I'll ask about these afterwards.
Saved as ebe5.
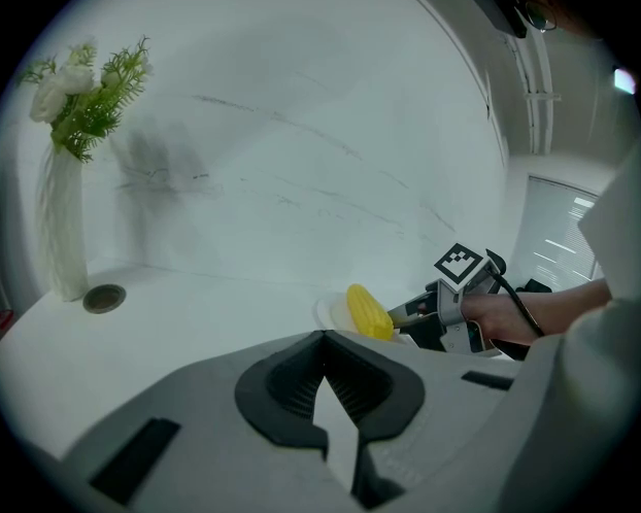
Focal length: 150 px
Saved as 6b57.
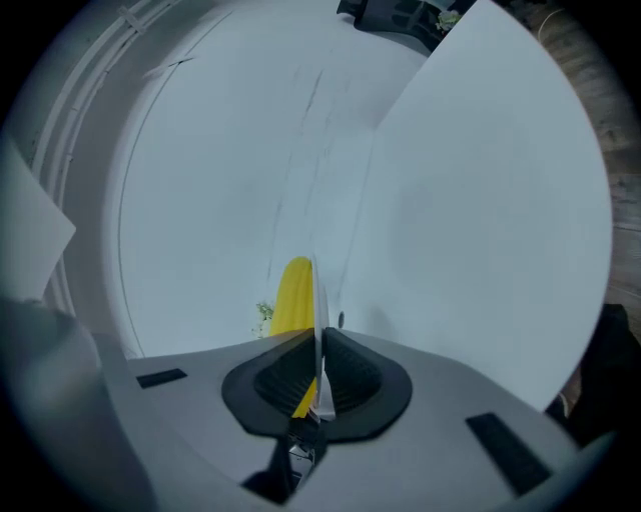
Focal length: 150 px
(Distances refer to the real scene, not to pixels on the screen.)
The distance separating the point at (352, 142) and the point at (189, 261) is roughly 919 mm.
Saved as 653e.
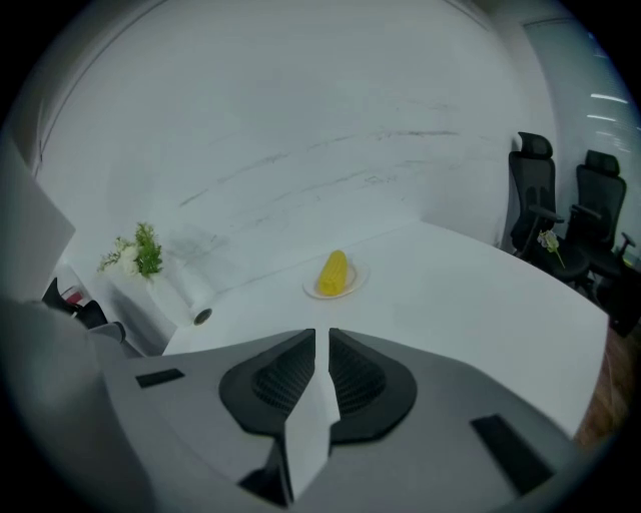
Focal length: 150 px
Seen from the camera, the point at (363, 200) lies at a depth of 450 mm.
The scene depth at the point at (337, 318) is 270 mm.
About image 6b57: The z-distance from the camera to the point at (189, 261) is 593 mm.
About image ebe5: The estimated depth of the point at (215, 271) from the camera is 274 mm.
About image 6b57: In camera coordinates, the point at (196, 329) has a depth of 656 mm.
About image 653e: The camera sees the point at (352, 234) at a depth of 489 mm.
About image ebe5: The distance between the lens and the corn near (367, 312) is 244 mm.
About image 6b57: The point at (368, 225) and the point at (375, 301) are 255 mm apart.
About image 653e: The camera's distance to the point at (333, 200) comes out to 434 mm.
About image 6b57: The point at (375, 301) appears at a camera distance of 343 mm.
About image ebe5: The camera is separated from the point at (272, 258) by 316 mm.
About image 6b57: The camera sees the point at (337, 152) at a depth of 558 mm.
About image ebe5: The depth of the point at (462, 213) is 625 mm.
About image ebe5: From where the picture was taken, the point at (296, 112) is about 226 mm away.
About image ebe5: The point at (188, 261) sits 245 mm from the camera.
